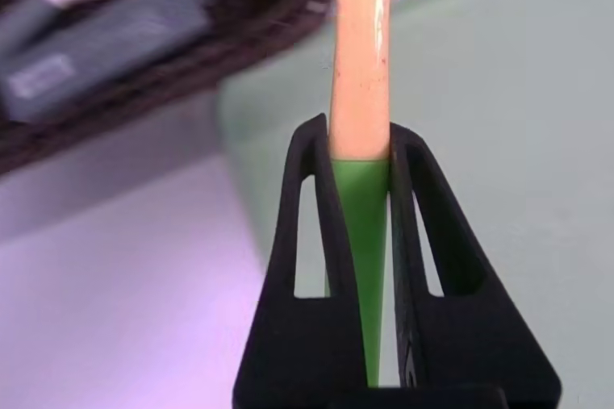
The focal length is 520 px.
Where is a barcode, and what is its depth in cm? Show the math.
Pixel: (38, 78)
Edges: (12, 91), (71, 63)
Apparent size = √((71 - 12)² + (91 - 63)²) = 65 px
Physical size ≈ 3.8 cm
Depth = focal length · physical size / apparent size = 520 · 3.8 / 65 = 30.4 cm
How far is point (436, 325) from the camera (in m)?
0.070
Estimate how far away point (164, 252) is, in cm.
30.8
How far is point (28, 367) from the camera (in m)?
0.315
